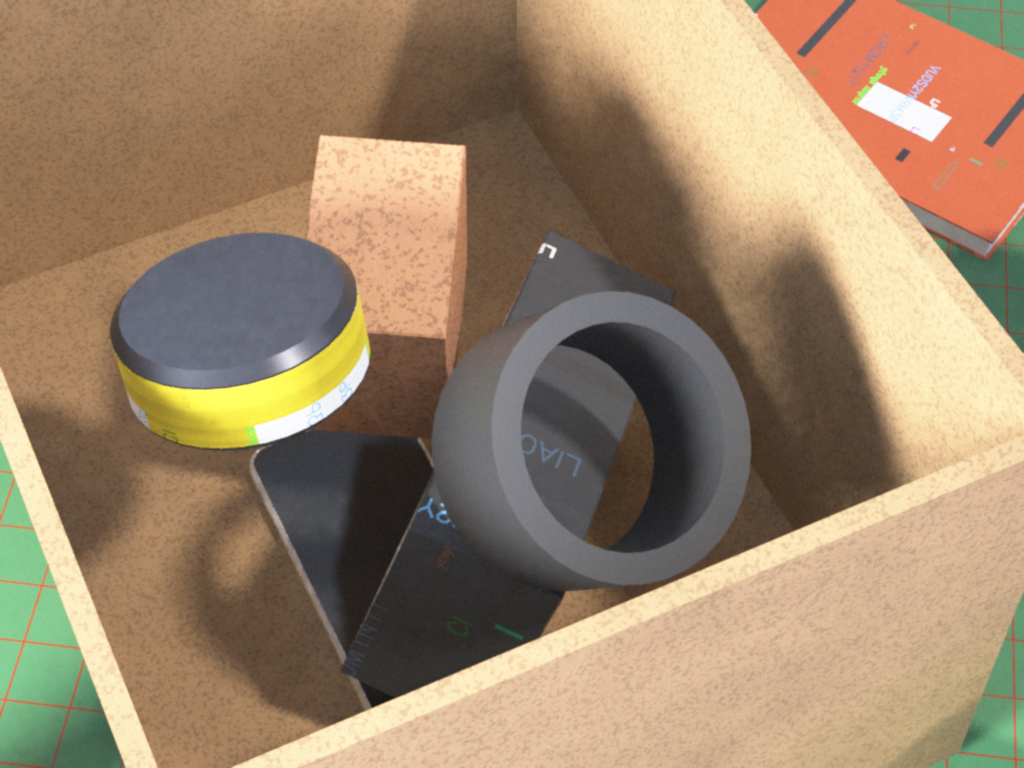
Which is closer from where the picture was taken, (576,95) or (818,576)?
(818,576)

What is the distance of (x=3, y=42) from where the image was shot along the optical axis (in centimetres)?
80.6

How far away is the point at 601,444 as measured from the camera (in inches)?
28.52

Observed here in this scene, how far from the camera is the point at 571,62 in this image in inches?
34.64

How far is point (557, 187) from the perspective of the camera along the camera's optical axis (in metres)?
0.946

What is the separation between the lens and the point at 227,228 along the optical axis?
932 millimetres

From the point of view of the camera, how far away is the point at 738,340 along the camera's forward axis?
811 mm

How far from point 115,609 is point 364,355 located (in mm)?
209

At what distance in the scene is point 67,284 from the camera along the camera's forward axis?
0.912m

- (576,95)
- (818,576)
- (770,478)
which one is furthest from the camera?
(576,95)

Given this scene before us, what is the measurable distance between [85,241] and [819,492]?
14.38 inches

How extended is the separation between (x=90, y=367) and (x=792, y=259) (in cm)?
33.6

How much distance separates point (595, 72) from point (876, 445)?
231mm

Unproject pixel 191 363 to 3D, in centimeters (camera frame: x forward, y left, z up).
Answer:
(63.4, 10.4, 0.7)

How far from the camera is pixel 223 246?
684mm

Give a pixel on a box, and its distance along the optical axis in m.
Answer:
(396, 270), 0.715 m

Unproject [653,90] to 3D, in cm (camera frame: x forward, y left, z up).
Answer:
(80.0, -5.8, 12.1)

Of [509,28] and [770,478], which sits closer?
[770,478]
